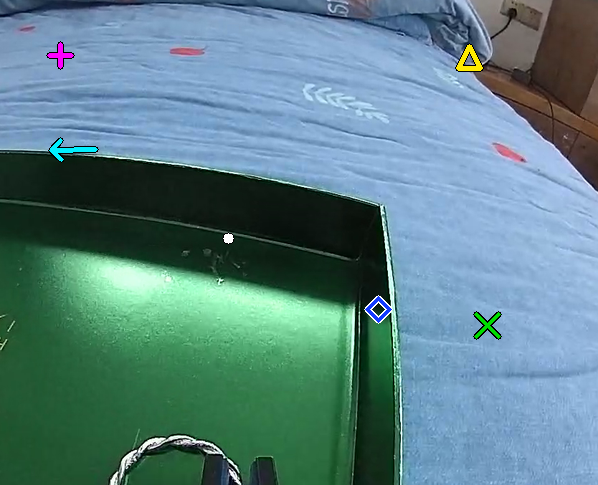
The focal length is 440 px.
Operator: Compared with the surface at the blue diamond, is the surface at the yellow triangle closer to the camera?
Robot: No.
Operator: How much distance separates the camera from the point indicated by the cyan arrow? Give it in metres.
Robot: 0.267 m.
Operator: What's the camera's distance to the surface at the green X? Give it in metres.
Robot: 0.199 m.
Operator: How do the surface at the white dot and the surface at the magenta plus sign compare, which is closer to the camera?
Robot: The surface at the white dot.
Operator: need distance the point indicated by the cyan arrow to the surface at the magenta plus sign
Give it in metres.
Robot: 0.308 m.
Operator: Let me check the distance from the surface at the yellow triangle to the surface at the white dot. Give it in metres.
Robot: 1.098 m.
